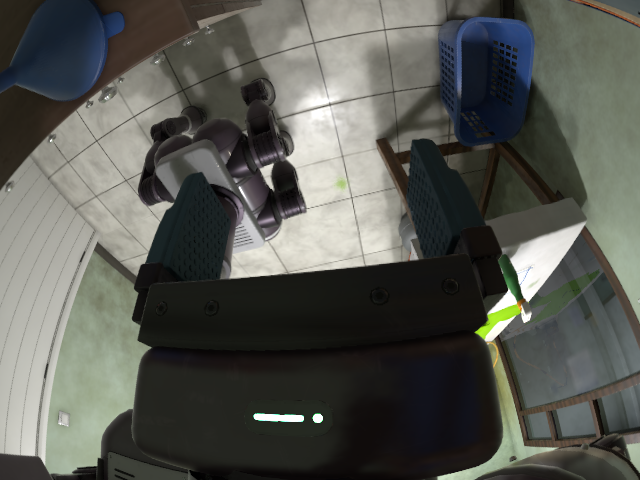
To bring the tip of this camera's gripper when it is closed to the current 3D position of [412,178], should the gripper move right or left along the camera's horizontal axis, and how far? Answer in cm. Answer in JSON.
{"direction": "right", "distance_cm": 4.7}

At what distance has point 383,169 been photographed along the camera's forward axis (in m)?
1.46

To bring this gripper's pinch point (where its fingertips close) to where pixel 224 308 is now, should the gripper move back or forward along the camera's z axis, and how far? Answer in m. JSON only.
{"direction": "back", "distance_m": 0.061}

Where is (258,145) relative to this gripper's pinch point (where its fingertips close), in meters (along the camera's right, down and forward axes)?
(-0.162, -0.230, 0.580)

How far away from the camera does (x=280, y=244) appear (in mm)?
1862

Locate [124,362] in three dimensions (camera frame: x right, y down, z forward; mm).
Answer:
(-1484, 930, 1583)

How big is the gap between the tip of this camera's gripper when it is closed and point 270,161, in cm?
65.8

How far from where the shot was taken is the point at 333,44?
93.0cm

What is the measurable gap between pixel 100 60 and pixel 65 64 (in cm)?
3.6

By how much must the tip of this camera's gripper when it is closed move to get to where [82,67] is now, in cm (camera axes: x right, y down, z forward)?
(-20.1, -12.3, 1.3)

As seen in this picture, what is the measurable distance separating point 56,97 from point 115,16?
0.323ft

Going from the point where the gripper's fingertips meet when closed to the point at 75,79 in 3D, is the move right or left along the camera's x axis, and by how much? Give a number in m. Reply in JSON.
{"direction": "left", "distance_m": 0.212}

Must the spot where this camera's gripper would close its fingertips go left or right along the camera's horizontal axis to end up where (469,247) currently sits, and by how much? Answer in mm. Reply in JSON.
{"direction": "right", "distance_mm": 49}

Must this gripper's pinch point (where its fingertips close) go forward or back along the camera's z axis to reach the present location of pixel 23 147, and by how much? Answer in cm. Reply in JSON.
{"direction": "forward", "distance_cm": 6.0}

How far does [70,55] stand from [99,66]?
0.117 ft

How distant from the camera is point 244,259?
1950 millimetres

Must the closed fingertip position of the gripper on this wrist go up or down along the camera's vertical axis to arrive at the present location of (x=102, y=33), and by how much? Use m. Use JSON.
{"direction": "up", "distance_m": 0.150}

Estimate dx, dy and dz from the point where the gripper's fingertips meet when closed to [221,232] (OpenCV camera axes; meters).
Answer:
(-0.044, 0.023, 0.005)

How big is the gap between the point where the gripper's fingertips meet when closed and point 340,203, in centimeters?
151.8

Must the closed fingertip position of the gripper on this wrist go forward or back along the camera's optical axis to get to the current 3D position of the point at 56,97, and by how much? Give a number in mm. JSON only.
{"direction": "forward", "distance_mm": 24}
